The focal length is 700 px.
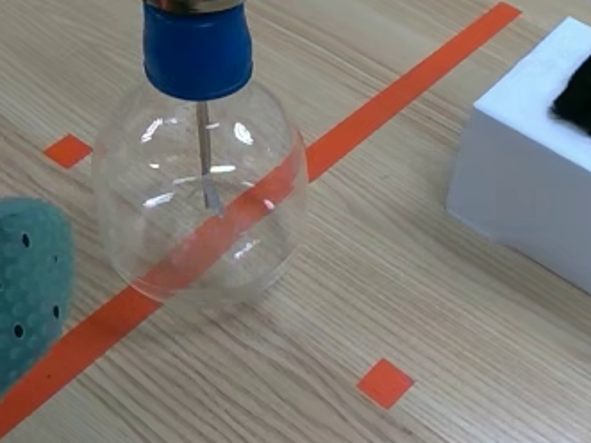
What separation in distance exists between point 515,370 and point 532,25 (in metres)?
0.299

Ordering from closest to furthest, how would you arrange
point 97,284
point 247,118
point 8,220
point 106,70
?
point 8,220 < point 247,118 < point 97,284 < point 106,70

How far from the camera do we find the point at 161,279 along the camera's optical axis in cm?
31.7

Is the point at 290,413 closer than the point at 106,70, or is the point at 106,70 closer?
the point at 290,413

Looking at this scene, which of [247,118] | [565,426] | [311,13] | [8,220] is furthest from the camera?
[311,13]

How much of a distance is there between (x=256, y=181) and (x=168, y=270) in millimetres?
56

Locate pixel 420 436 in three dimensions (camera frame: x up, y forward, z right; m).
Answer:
(-0.094, 0.302, 0.055)

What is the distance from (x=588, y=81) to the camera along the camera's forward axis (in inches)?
13.36

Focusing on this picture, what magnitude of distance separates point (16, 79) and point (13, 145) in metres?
0.056

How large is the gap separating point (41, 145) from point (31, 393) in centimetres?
15.0

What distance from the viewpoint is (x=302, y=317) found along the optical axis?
0.341m

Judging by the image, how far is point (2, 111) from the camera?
42.4 cm

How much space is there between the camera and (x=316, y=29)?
0.491m

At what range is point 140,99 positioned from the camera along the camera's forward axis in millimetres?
285

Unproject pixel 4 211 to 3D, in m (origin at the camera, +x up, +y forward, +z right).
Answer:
(0.001, 0.109, -0.041)

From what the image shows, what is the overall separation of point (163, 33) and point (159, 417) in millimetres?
158

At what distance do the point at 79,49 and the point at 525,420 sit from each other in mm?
348

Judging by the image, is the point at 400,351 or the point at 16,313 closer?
the point at 16,313

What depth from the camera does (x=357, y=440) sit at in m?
0.301

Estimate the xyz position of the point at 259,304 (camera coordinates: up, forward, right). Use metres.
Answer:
(-0.040, 0.345, -0.016)

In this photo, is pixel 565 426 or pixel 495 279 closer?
pixel 565 426

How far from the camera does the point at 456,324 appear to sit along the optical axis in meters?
0.340

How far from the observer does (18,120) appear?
0.420 metres
